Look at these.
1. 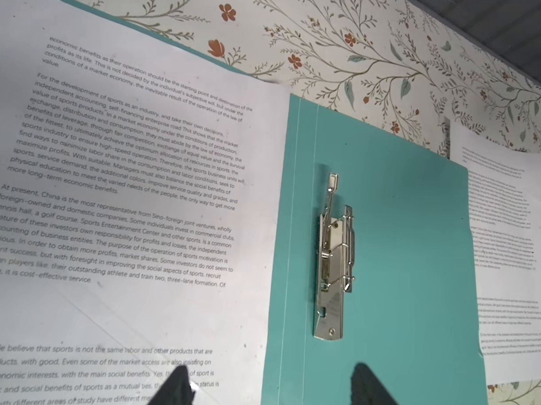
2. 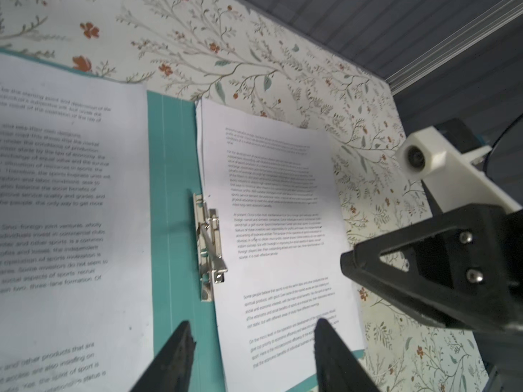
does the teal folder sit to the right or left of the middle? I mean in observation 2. Left
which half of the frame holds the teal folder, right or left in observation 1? Right
